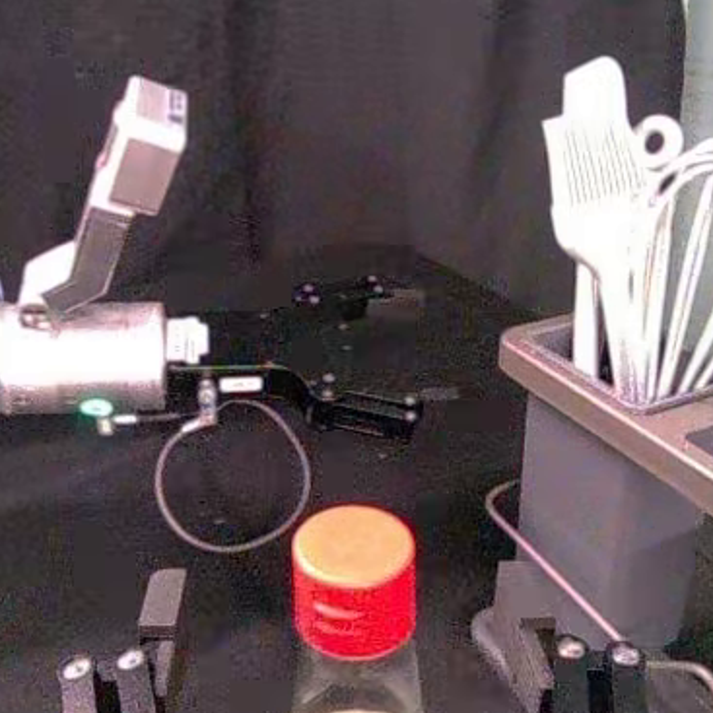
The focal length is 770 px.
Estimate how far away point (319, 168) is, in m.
0.856
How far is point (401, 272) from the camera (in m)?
0.836
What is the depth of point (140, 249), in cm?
81.9
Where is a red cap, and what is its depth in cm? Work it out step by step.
Location: (354, 554)
Edge pixels: (354, 506), (354, 657)
Span in pixels = 657 - 506 = 151 px
True span ≈ 3.6 cm
Depth = focal length · true span / span in pixels = 770 · 3.6 / 151 = 18.4 cm
